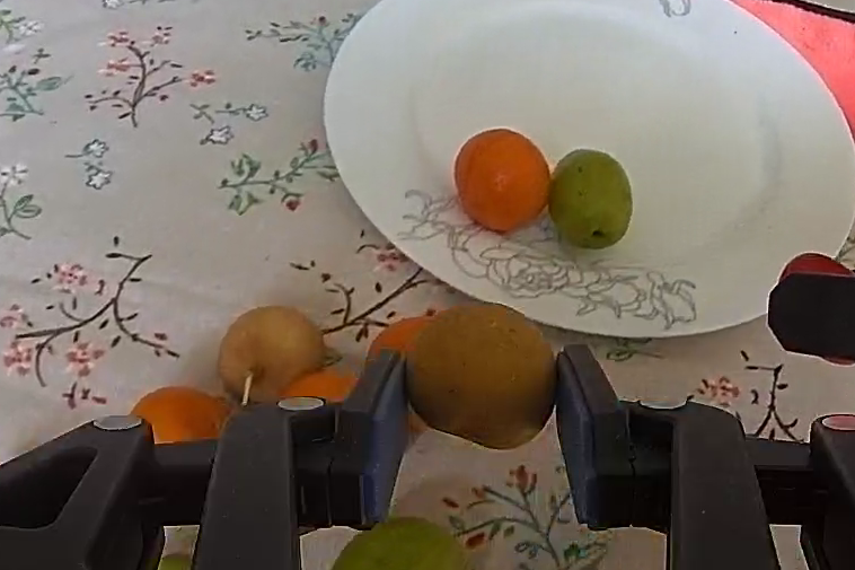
the orange fruit located at 503,176 grasp width: 0.03 meters
camera-to-orange fruit located at 503,176 distance: 0.27 meters
point-to-point distance the white plate located at 729,136–the brown fruit located at 478,370: 0.23 meters
